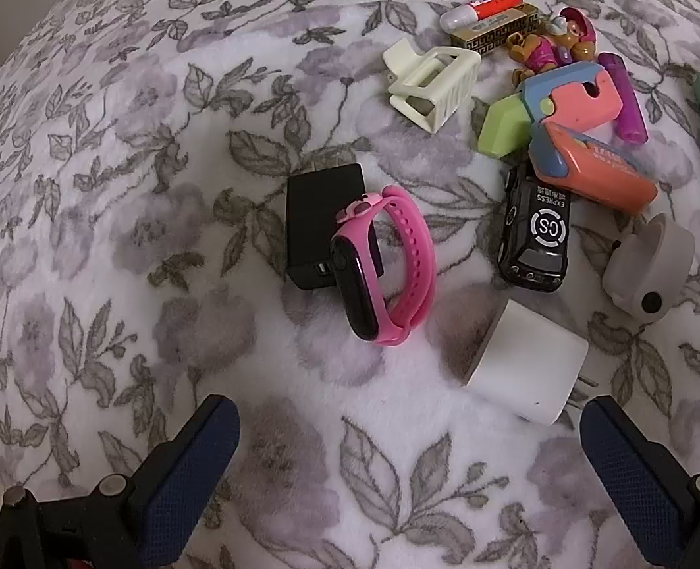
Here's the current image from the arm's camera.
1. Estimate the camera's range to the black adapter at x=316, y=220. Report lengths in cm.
~18.1 cm
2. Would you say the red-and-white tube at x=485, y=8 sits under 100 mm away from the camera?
no
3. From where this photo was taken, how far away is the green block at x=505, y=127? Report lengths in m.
~0.194 m
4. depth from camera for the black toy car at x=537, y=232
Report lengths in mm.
~164 mm
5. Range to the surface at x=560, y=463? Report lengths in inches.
~6.1 in
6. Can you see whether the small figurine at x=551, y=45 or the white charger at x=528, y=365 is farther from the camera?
the small figurine
